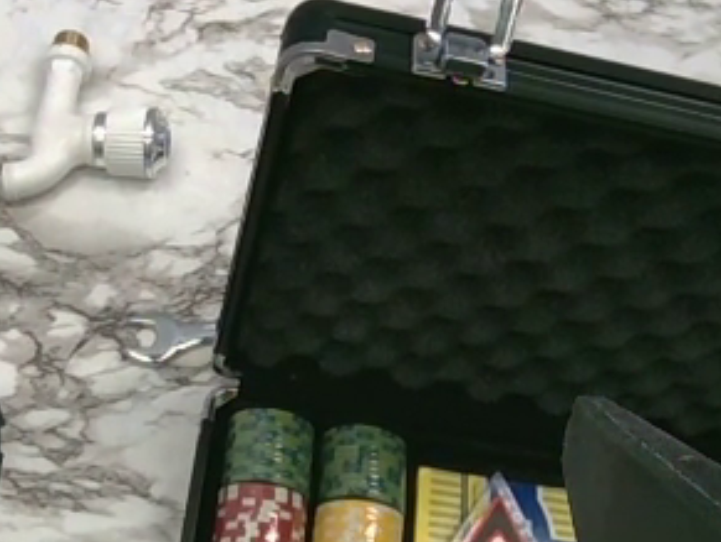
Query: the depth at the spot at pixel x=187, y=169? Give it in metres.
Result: Maybe 0.544 m.
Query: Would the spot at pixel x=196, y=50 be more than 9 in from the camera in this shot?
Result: Yes
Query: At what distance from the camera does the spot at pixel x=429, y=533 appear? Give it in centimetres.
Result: 43.7 cm.
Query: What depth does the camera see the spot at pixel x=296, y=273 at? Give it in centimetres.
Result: 38.8 cm or so.
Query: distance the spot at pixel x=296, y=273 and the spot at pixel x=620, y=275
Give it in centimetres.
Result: About 12.6 cm.
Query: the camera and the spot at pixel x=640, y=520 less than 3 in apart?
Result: No
